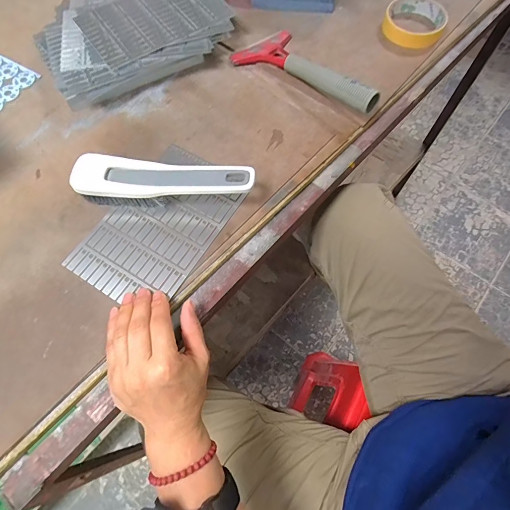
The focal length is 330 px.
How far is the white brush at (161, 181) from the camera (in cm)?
36.4
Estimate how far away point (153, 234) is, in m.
0.368
